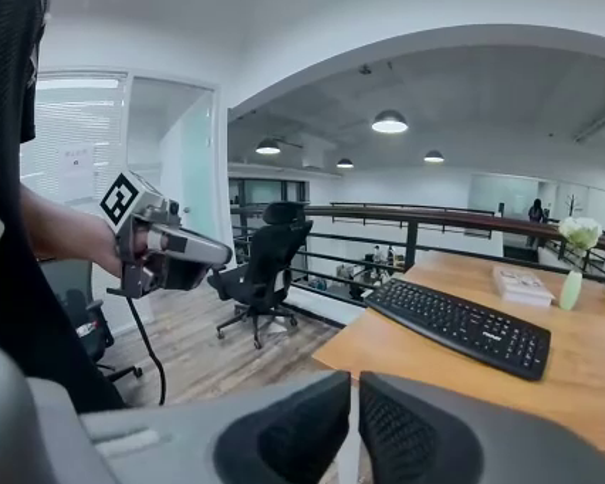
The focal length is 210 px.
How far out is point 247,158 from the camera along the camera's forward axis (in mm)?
5641

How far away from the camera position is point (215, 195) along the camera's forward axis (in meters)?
2.45

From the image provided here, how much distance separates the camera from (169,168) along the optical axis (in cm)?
333.7

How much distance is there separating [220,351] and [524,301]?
185.3 cm

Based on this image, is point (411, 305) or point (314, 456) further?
point (411, 305)

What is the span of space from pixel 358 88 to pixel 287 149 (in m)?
2.60

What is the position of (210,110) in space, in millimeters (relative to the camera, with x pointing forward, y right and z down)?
(2315, -1101, -1510)

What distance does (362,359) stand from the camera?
0.35 meters

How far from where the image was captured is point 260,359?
56.13 inches

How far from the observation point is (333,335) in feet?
5.40

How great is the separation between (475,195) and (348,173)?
4.05m

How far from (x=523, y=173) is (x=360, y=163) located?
15.516 feet

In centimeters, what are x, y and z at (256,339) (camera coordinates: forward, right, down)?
(154.8, -37.1, 72.7)

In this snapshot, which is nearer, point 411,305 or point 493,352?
point 493,352

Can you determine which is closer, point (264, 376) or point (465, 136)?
point (264, 376)

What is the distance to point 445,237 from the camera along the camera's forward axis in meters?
5.35

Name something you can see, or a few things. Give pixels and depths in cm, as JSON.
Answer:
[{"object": "keyboard", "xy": [460, 322], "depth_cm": 36.0}]

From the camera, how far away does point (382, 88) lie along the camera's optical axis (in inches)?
143.88
